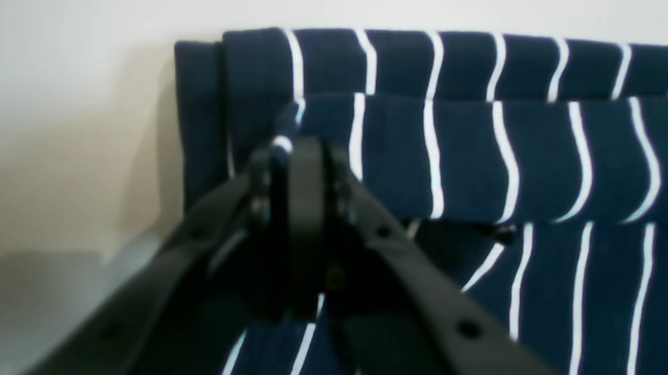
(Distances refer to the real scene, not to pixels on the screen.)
| distance from the spot at pixel (517, 202) to the spot at pixel (484, 211) | 12 mm |
| the spot at pixel (560, 266) distance from viewpoint | 168 mm |
| range to the spot at pixel (362, 8) | 163 mm |
| true distance the spot at pixel (425, 218) to the spot at pixel (560, 266) | 62 mm |
| the spot at pixel (105, 200) to the spot at pixel (362, 8) straight line | 120 mm |
| the spot at pixel (105, 200) observed depth | 155 mm |
| the spot at pixel (425, 218) distance from lens | 145 mm |
| range to the spot at pixel (517, 202) | 150 mm |
